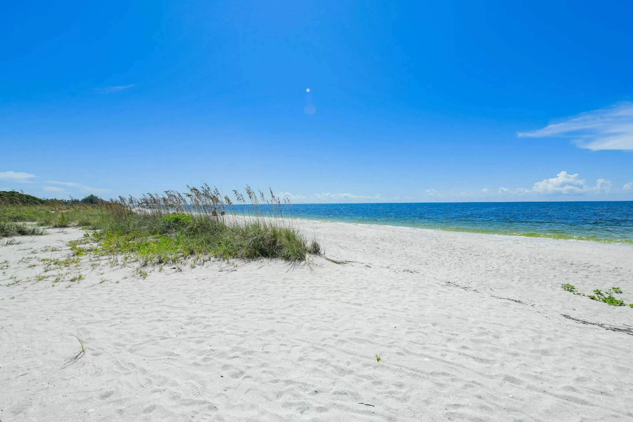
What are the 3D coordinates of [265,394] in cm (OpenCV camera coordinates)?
(-56, 201, 288)

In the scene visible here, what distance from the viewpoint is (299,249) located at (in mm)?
8594

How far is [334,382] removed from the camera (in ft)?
10.1

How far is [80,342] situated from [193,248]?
554 cm

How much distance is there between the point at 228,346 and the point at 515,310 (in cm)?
565

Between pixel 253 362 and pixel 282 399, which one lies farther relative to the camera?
pixel 253 362

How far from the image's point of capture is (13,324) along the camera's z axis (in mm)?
4250

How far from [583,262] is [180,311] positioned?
1409cm

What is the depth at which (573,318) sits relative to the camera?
17.2ft

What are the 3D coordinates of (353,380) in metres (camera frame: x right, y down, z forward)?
(0.44, 2.01, 3.11)

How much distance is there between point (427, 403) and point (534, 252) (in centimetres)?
1290

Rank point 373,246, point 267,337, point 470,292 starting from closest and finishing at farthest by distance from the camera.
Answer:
1. point 267,337
2. point 470,292
3. point 373,246

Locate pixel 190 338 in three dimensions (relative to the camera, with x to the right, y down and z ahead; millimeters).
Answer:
(-1907, 1924, 3965)

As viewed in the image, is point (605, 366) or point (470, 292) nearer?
point (605, 366)

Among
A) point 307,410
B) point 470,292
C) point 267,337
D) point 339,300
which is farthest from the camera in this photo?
point 470,292

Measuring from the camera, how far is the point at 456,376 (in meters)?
3.23

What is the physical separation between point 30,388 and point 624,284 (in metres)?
13.2

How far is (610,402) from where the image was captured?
2.92 m

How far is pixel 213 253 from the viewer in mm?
8758

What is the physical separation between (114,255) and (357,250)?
921 centimetres

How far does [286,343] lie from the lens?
3.86 metres

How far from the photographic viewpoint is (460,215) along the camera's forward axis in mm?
42750

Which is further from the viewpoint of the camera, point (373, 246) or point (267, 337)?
point (373, 246)
